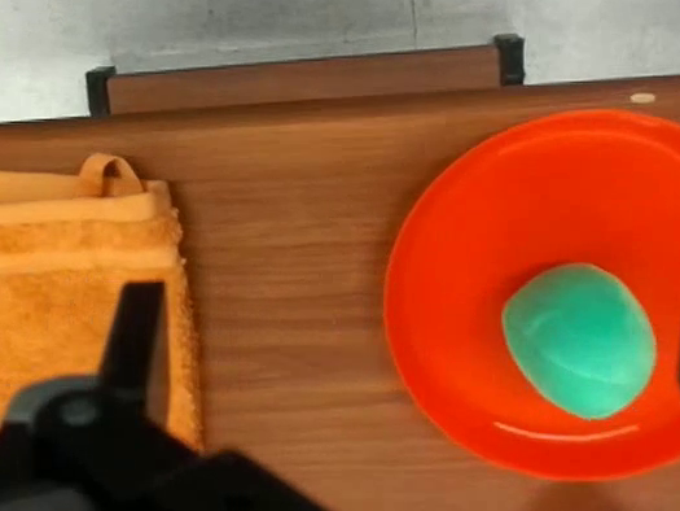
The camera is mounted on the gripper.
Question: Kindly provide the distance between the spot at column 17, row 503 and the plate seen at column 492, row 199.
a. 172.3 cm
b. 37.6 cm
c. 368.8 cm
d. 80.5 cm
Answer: b.

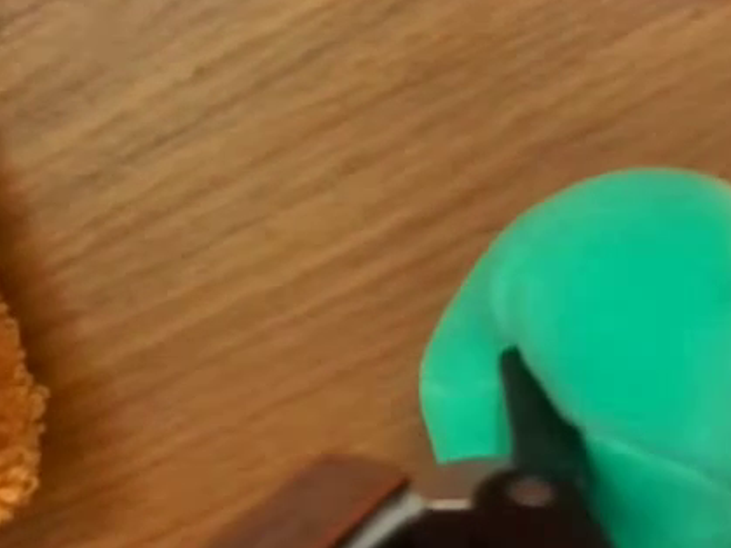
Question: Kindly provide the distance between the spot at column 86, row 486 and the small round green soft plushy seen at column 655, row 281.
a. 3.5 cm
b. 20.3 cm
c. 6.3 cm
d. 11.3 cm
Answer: d.

